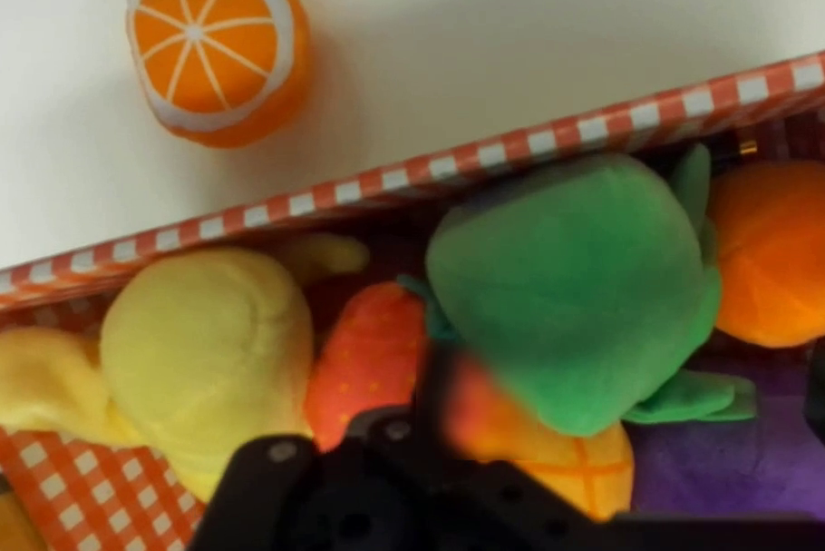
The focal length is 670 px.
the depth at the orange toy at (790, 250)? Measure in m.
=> Approximately 0.18 meters.
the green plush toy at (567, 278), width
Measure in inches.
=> About 2 inches.
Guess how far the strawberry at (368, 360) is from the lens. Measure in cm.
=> It's roughly 16 centimeters from the lens.
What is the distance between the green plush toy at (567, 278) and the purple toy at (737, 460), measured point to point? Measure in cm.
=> About 8 centimeters apart.
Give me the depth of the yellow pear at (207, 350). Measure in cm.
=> The camera is 15 centimeters from the yellow pear at (207, 350).
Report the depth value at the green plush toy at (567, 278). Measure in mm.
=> I'd say 142 millimeters.
